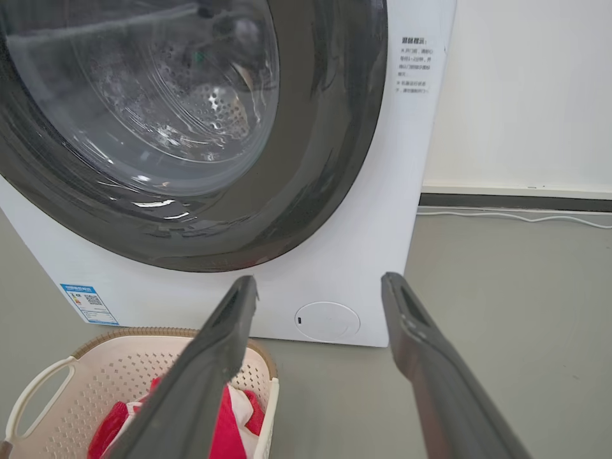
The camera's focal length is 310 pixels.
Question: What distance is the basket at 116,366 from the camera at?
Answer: 17.9 inches

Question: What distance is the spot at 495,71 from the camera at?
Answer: 26.2 inches

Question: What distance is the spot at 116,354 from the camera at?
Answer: 17.6 inches

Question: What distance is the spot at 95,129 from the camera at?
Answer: 14.8 inches

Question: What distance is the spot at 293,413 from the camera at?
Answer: 18.6 inches

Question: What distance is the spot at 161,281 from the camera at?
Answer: 19.5 inches

